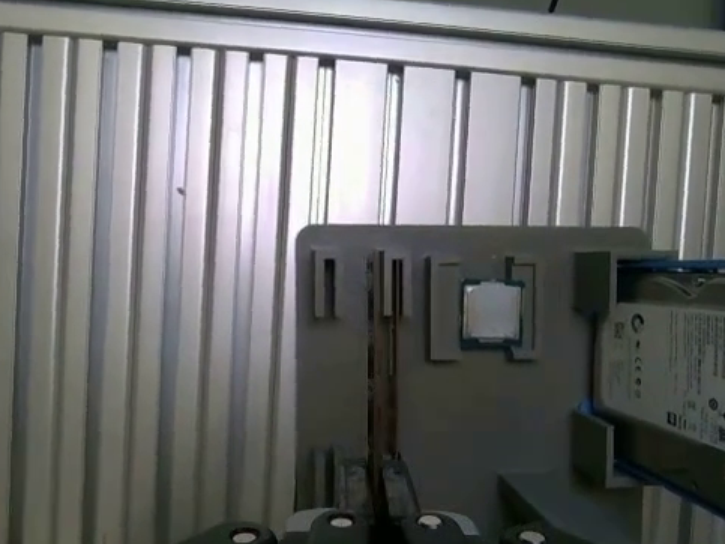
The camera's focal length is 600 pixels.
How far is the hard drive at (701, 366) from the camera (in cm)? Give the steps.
Actual size ≈ 10.3 cm
Endpoints: (701, 263), (701, 501)
Size in pixels = 501 − 263 = 238 px
Depth = focal length × actual size ÷ size in pixels = 600 × 10.3 ÷ 238 = 26.0 cm
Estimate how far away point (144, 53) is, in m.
0.323
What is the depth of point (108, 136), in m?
0.324
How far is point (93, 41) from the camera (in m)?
0.320
